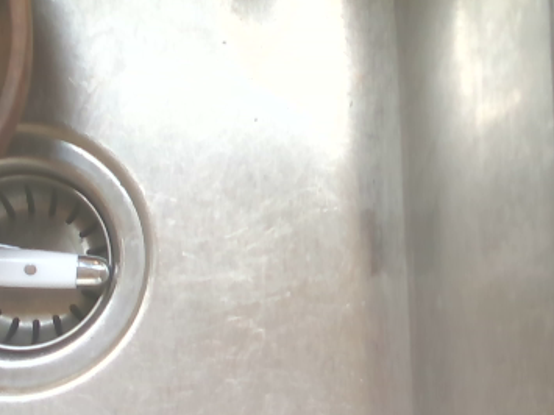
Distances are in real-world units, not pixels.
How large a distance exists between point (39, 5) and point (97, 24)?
2.6cm

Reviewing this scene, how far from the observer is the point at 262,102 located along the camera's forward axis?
0.412 meters

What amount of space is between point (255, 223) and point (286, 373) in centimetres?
6.6

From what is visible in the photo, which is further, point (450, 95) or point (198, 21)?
point (198, 21)

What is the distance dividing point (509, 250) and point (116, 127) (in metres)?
0.205

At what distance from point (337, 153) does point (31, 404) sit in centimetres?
16.8

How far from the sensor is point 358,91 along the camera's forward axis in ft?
1.340

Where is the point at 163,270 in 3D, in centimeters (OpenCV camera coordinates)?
(-4.9, 2.7, 40.6)

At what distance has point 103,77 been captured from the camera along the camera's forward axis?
16.33 inches

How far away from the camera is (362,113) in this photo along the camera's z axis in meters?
0.407

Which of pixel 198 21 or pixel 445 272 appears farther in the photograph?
pixel 198 21

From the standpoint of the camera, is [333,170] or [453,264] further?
[333,170]

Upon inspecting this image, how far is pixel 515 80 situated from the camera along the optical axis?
0.842ft

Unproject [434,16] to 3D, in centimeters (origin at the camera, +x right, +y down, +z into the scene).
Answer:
(5.6, -6.8, 34.4)

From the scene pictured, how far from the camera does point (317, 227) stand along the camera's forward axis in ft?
1.330

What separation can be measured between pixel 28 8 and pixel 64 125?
65 mm

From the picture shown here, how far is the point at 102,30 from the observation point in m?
0.416

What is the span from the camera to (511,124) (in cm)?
26.3

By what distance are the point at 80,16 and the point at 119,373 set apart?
0.512 feet

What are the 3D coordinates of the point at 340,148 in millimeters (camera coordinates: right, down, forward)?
(27, -25, 408)

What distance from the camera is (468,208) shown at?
307mm
